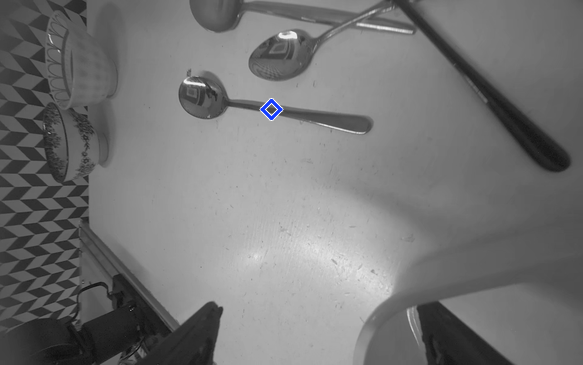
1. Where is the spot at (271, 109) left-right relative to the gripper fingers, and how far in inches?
With respect to the gripper tips, the lateral displacement of the spot at (271, 109) is 1.3 inches left.
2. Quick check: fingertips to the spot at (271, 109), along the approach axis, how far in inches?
The approach depth from the fingertips to the spot at (271, 109) is about 5.2 inches.
